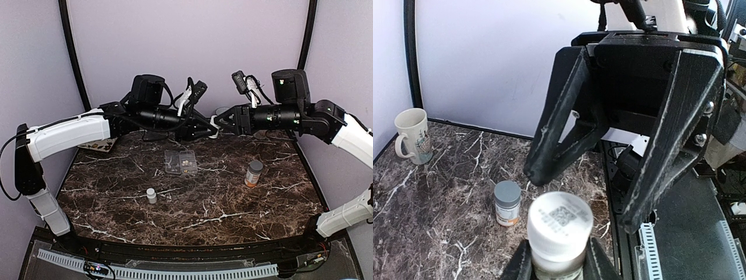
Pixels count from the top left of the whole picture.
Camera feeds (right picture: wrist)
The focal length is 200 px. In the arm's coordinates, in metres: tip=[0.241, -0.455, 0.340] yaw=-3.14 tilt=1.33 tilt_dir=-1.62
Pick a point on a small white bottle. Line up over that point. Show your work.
Small white bottle: at (559, 224)
Spot straight below the gripper: (559, 247)
Gap right in the picture ≈ -0.006 m
Gap up in the picture ≈ -0.004 m
Picture right, in the arm's axes = (cos(yaw), sin(yaw)) = (cos(-3.14), sin(-3.14)) = (-1.000, -0.002)
Picture up, in the arm's axes = (-sin(yaw), cos(yaw)) = (0.002, -1.000)
Move = gap right × picture right + gap up × picture up = -0.006 × (-1.000, -0.002) + (-0.004) × (0.002, -1.000) = (0.006, 0.004) m
Target = tip + move = (0.241, -0.455) + (0.006, 0.004) = (0.247, -0.451) m
Distance to move = √(0.006² + 0.004²) = 0.007 m
Lined up to begin with (within 0.02 m)? 0.007 < 0.02, so yes
